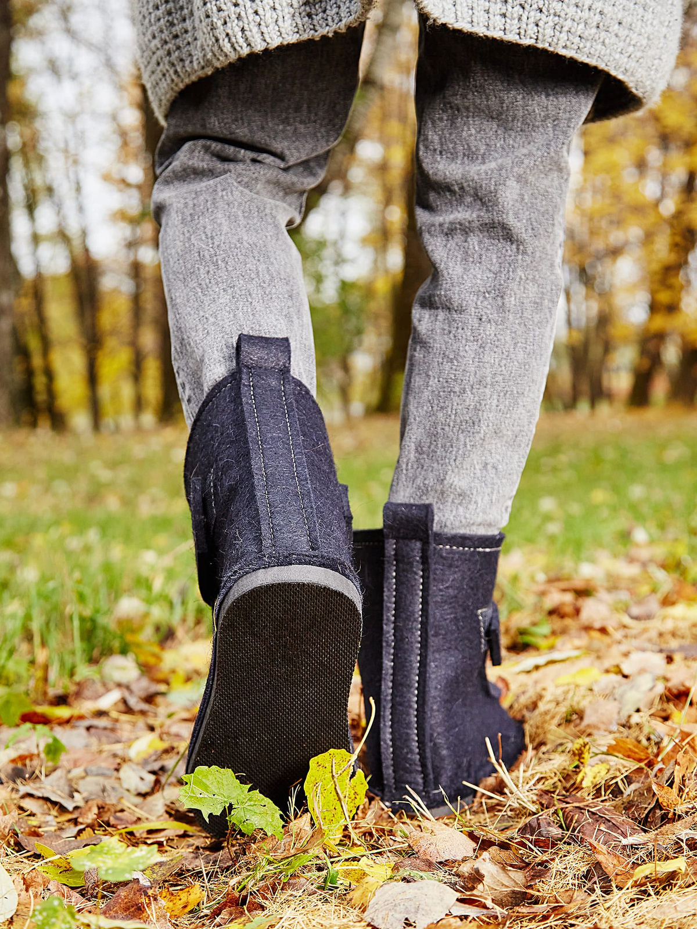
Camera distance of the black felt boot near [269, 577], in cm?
That's 76.1 centimeters.

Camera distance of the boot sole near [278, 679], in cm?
That's 79.6 centimeters.

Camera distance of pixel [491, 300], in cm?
That's 89.5 centimeters.

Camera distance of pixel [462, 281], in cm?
That's 90.0 centimeters.

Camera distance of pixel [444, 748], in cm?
That's 90.0 centimeters.

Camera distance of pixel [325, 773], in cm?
That's 82.7 centimeters.

